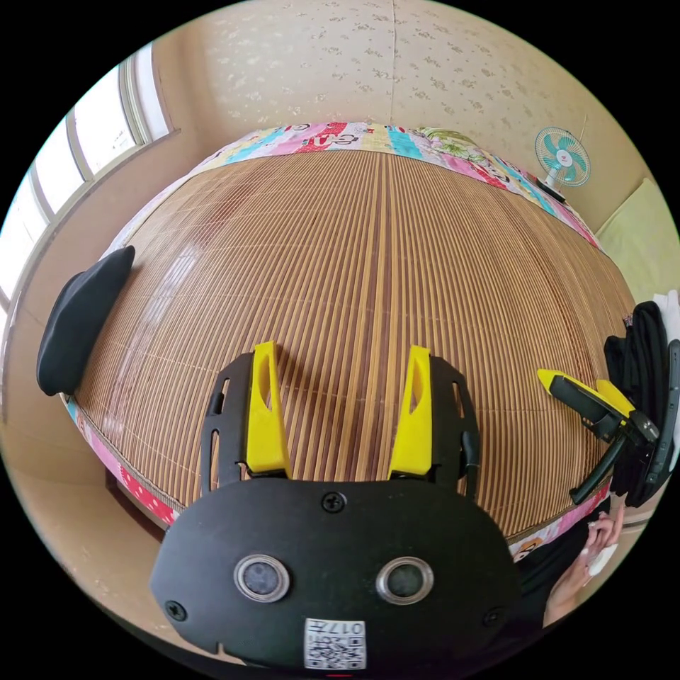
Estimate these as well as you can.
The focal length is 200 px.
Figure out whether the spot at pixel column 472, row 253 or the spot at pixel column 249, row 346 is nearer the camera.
spot at pixel column 249, row 346

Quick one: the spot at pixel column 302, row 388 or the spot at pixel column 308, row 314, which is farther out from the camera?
spot at pixel column 308, row 314

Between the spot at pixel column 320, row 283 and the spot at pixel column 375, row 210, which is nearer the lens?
spot at pixel column 320, row 283

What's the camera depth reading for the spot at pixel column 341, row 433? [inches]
6

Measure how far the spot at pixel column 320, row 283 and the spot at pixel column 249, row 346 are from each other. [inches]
4

